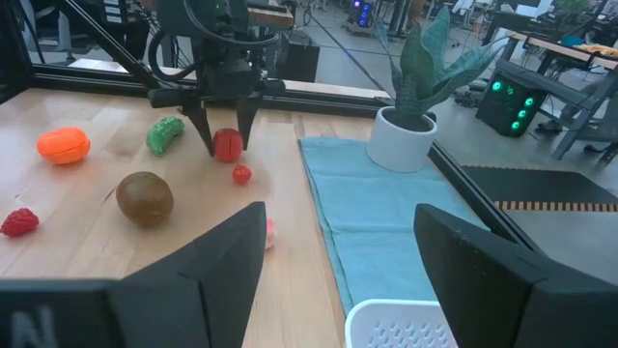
[request] Suppose the picture were reflected as in a mirror. Where would the orange toy fruit at [63, 145] sit relative to the gripper, right or left?
[reply] right
[request] If I add a logo on one half, which half keeps it off the red toy strawberry at [20, 222], left or right?
[reply] right
[request] Suppose the photo fades out column by column, beginning on the right. Is the red toy strawberry at [20, 222] gone before the middle of the picture?
[reply] no
